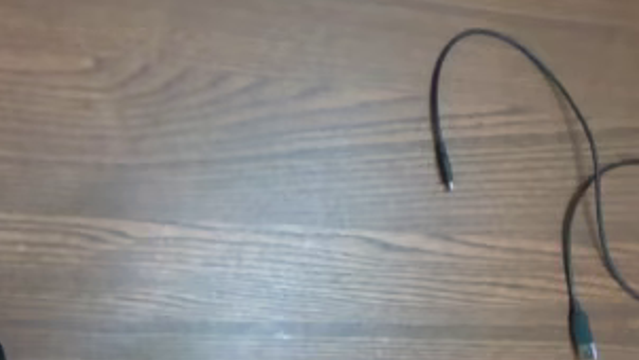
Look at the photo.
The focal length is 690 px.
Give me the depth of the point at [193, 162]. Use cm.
53.4
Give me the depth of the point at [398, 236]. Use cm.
56.3
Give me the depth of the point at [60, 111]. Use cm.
51.7
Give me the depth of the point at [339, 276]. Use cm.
54.4
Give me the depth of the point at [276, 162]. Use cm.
55.1
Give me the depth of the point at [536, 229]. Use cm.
59.7
